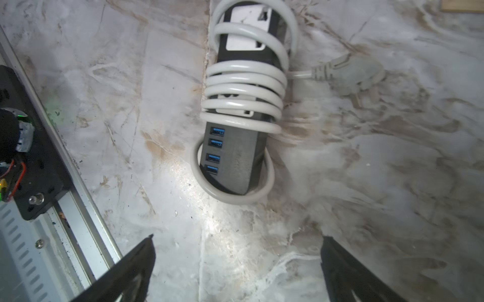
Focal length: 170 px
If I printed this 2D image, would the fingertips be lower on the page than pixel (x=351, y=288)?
No.
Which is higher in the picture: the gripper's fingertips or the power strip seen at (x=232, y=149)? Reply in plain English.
In the picture, the power strip seen at (x=232, y=149) appears higher than the gripper's fingertips.
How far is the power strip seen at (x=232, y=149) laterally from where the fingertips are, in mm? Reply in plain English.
Looks like 6 mm to the left.
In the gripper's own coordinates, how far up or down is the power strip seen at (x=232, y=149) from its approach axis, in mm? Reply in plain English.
Jog 26 mm up.
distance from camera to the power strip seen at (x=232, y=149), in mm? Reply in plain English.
139 mm or so.
